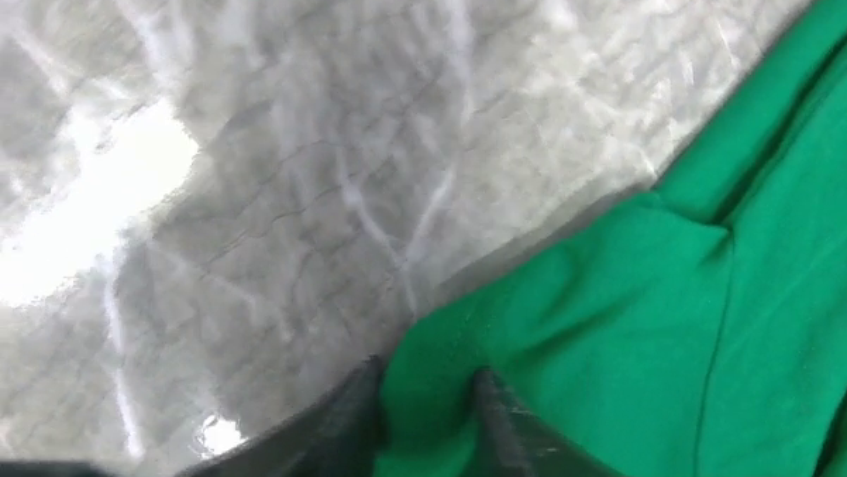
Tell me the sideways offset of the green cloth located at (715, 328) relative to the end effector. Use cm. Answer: Right: 9.0cm.
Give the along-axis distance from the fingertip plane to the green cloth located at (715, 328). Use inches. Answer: 1.0in.
